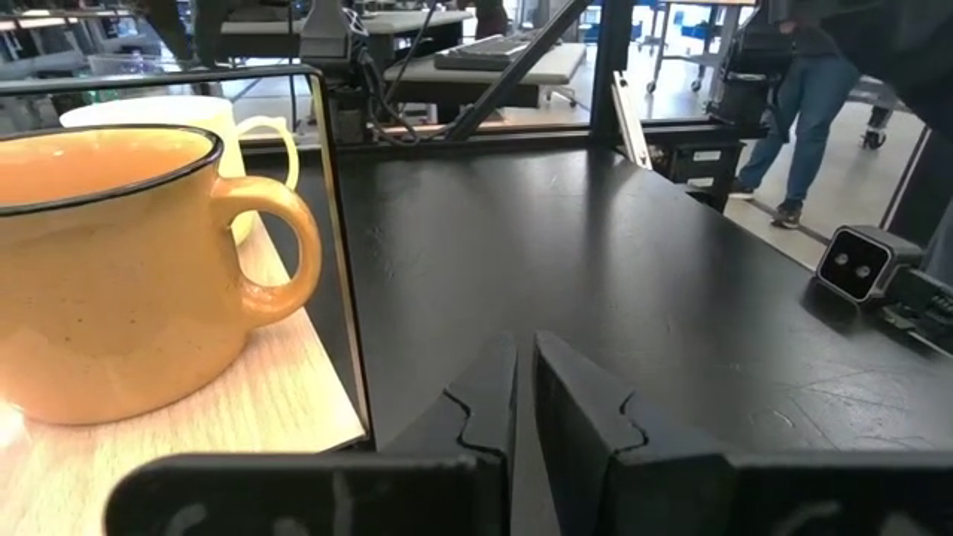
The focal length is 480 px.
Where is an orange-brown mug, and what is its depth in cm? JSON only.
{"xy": [134, 307], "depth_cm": 17.8}
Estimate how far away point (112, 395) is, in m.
0.189
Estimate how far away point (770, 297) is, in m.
0.353
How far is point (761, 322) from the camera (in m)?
0.328
